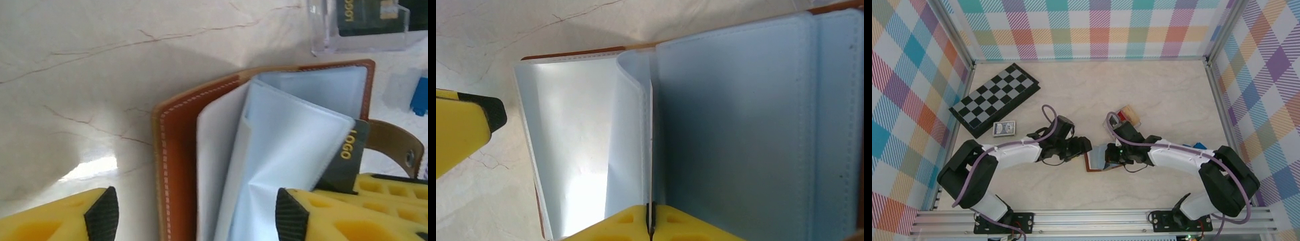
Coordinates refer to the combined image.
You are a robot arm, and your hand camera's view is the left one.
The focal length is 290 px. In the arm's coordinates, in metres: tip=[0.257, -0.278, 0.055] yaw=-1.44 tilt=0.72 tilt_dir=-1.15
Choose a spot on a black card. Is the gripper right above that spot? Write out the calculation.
Black card: at (343, 156)
Spot straight below the gripper: (138, 162)
Error right in the image ≈ 0.085 m
Error up in the image ≈ -0.008 m (measured parallel to the ground, though from here the point appears above the landing spot)
Image right, in the arm's axes = (cos(yaw), sin(yaw)) = (cos(-1.44), sin(-1.44)) = (0.130, -0.991)
Image up, in the arm's axes = (-sin(yaw), cos(yaw)) = (0.991, 0.130)
Move = error right · image right + error up · image up = 0.085 · (0.130, -0.991) + (-0.008) · (0.991, 0.130) = (0.003, -0.085) m
New position = tip + move = (0.257, -0.278) + (0.003, -0.085) = (0.260, -0.363) m
Length of the move = √(0.003² + (-0.085)²) = 0.085 m
Lined up (within 0.02 m)? 0.085 ≥ 0.02, so no
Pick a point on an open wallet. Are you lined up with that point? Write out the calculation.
Open wallet: at (177, 160)
Spot straight below the gripper: (138, 162)
Error right in the image ≈ 0.014 m
Error up in the image ≈ -0.001 m
Image right, in the arm's axes = (cos(yaw), sin(yaw)) = (cos(-1.44), sin(-1.44)) = (0.130, -0.991)
Image up, in the arm's axes = (-sin(yaw), cos(yaw)) = (0.991, 0.130)
Move = error right · image right + error up · image up = 0.014 · (0.130, -0.991) + (-0.001) · (0.991, 0.130) = (0.001, -0.014) m
New position = tip + move = (0.257, -0.278) + (0.001, -0.014) = (0.258, -0.292) m
Length of the move = √(0.001² + (-0.014)²) = 0.014 m
Lined up (within 0.02 m)? 0.014 < 0.02, so yes
